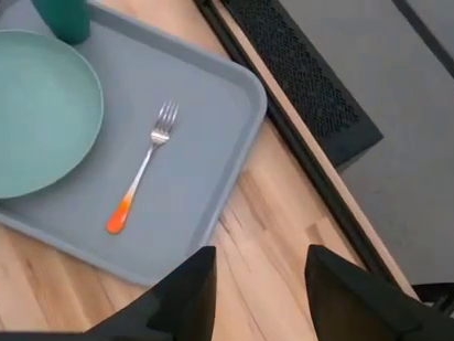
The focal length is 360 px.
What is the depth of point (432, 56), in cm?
180.0
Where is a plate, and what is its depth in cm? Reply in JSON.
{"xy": [1, 114], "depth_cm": 50.7}
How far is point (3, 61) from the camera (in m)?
0.525
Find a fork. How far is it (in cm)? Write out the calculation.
Pixel: (161, 131)
Endpoints: (112, 233), (174, 103)
Apparent size = √((174 - 112)² + (233 - 103)²) = 144 px
True size ≈ 21.6 cm
Depth = focal length · true size / apparent size = 360 · 21.6 / 144 = 54.0 cm
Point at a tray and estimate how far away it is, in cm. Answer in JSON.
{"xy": [153, 70], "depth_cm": 55.9}
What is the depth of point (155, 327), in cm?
6.0
